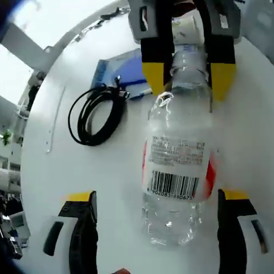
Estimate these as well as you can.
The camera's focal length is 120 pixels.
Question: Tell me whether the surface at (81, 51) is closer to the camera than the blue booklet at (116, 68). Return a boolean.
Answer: false

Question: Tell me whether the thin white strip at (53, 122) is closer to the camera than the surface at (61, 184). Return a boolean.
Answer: false

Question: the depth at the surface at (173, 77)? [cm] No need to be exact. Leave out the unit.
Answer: 9

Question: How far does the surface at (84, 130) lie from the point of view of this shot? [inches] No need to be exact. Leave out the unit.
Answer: 8

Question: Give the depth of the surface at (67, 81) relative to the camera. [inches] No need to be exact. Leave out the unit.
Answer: 15

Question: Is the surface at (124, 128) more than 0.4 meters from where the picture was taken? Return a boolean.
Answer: false

